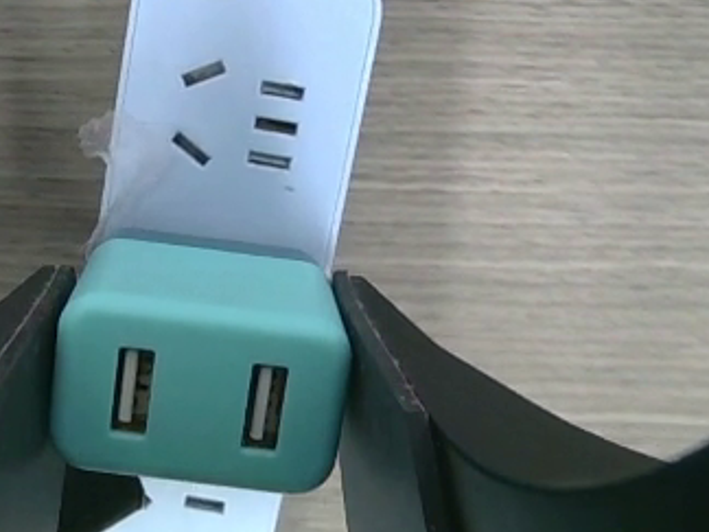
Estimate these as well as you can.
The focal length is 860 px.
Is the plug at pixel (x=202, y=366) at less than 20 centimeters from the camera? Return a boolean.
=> true
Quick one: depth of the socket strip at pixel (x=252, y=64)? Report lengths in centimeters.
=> 14.8 centimeters
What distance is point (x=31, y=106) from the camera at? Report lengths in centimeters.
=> 17.7 centimeters
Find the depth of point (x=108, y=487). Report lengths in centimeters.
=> 15.3 centimeters
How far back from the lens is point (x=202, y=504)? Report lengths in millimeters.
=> 167 millimeters
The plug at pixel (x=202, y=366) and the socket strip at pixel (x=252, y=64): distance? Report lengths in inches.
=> 2.3 inches
